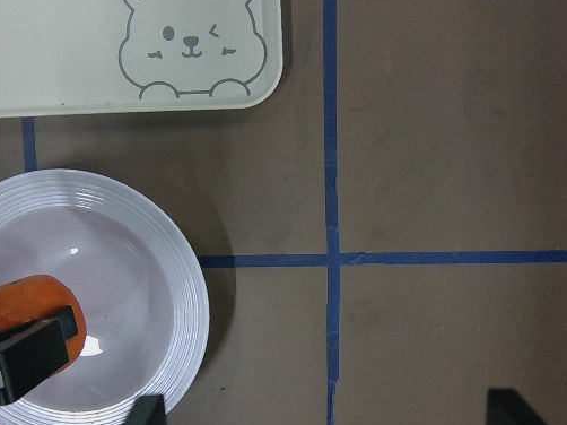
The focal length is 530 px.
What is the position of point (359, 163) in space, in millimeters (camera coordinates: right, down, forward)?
(60, -39, 416)

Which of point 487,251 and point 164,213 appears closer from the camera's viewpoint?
point 164,213

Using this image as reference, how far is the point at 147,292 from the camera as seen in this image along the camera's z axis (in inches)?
16.94

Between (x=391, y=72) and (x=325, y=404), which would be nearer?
(x=391, y=72)

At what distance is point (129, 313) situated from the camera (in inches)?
17.15

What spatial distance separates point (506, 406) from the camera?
0.13m

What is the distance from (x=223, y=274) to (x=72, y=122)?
0.561 feet

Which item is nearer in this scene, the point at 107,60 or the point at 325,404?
the point at 107,60

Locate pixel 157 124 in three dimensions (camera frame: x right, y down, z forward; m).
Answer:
(-0.100, -0.070, 0.418)

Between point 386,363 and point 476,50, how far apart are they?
25.8 centimetres

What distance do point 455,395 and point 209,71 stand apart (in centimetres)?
33.0

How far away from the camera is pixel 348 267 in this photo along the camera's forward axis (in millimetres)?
426

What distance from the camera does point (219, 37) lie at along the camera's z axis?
406 millimetres

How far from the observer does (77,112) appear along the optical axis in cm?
41.1

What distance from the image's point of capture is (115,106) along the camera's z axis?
1.363 feet

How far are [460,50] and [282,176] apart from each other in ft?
0.55

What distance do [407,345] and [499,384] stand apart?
0.08m

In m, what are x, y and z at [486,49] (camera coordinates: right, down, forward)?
(0.155, -0.125, 0.401)

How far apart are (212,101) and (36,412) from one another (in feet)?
0.94

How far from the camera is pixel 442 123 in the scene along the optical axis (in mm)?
409

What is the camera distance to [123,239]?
414 mm
